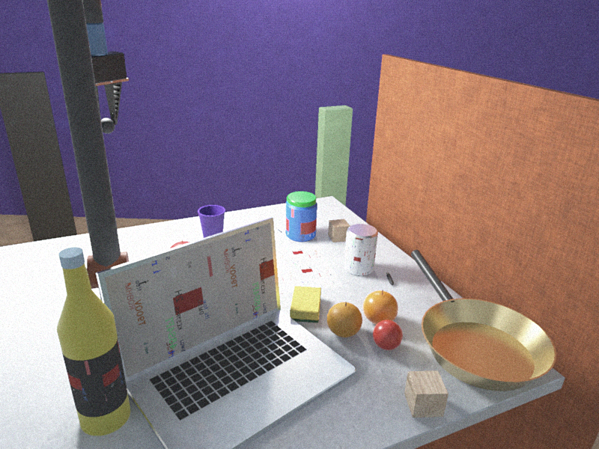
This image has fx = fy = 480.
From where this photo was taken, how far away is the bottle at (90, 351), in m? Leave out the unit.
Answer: 0.658
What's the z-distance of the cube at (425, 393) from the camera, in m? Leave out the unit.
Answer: 0.752
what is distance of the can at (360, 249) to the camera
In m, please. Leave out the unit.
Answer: 1.120
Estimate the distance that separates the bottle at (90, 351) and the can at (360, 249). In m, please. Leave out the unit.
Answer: 0.644
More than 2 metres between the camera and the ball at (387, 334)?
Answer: no
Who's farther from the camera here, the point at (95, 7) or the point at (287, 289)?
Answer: point at (287, 289)
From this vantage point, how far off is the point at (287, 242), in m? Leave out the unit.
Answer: 1.304
